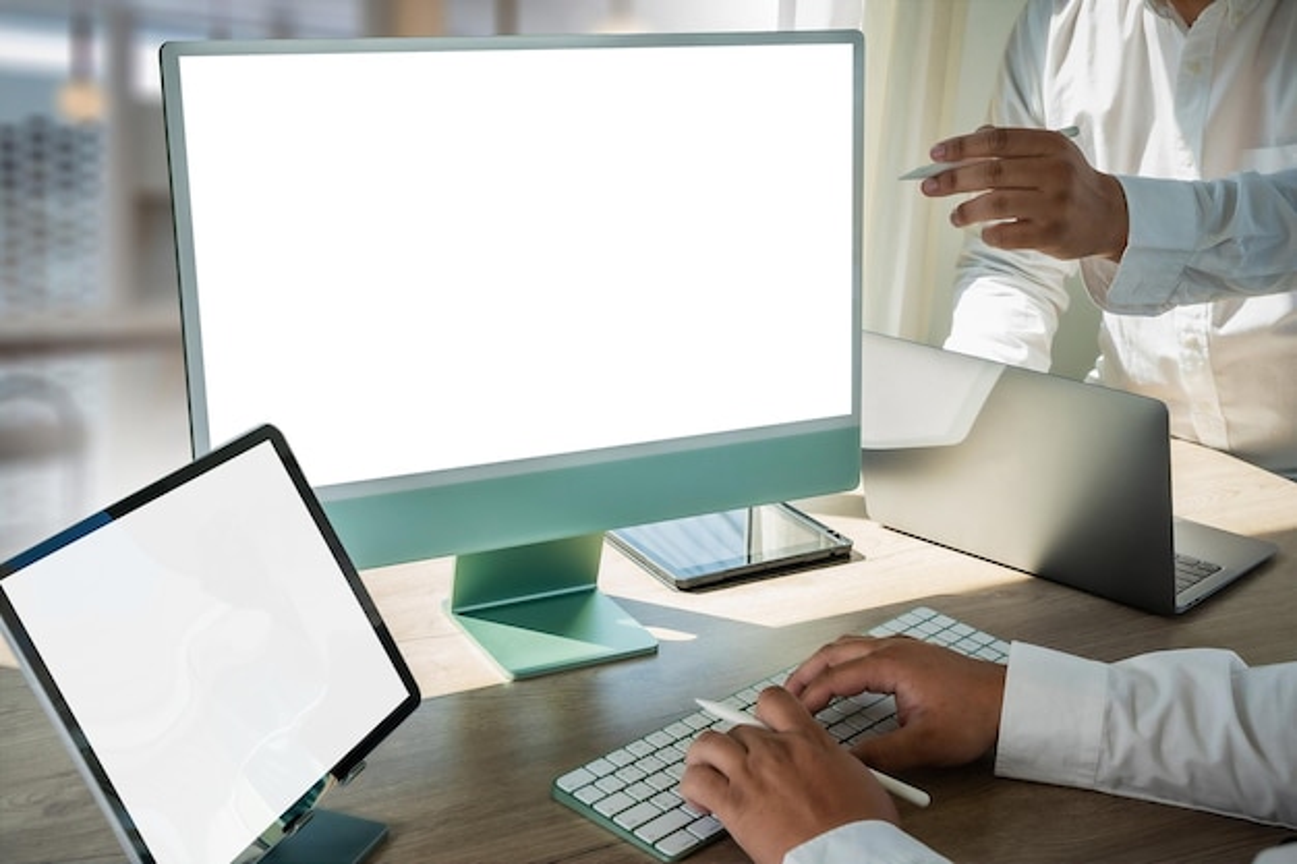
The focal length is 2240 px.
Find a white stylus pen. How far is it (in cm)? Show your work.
Position in the image: (879, 775)
Endpoints: (697, 699), (931, 802)
Size in pixels = √((931 − 697)² + (802 − 699)²) = 256 px
Actual size ≈ 16.0 cm
Depth = focal length × actual size ÷ size in pixels = 2240 × 16.0 ÷ 256 = 140.0 cm
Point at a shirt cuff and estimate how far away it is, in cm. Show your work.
Position in the image: (1051, 717)
Endpoints: (1049, 782), (1053, 651)
Size in pixels = √((1053 − 1049)² + (782 − 651)²) = 131 px
Actual size ≈ 8.3 cm
Depth = focal length × actual size ÷ size in pixels = 2240 × 8.3 ÷ 131 = 141.9 cm
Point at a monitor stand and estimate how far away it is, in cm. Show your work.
Position in the image: (543, 608)
Endpoints: (452, 587), (655, 639)
Size in pixels = √((655 − 452)² + (639 − 587)²) = 210 px
Actual size ≈ 15.0 cm
Depth = focal length × actual size ÷ size in pixels = 2240 × 15.0 ÷ 210 = 160.0 cm
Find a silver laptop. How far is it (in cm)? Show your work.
Position in the image: (1036, 475)
Endpoints: (867, 396), (1248, 570)
Size in pixels = √((1248 − 867)² + (570 − 396)²) = 419 px
Actual size ≈ 32.7 cm
Depth = focal length × actual size ÷ size in pixels = 2240 × 32.7 ÷ 419 = 174.8 cm
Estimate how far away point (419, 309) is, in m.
1.464
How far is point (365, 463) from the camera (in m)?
1.465
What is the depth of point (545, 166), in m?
1.491
